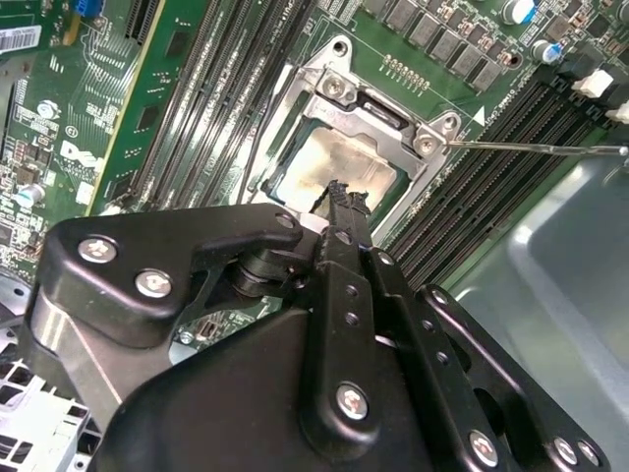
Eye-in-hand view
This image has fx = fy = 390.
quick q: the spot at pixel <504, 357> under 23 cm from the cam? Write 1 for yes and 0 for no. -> 1
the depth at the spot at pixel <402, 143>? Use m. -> The spot at pixel <402, 143> is at a depth of 0.167 m.
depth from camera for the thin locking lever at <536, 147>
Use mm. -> The distance from the camera to the thin locking lever at <536, 147> is 162 mm.
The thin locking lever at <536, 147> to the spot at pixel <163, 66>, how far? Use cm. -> The thin locking lever at <536, 147> and the spot at pixel <163, 66> sit about 15.0 cm from each other.
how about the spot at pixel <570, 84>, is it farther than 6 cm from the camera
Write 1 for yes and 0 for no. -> 1
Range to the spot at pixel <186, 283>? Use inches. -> The spot at pixel <186, 283> appears at a camera distance of 2.9 in.
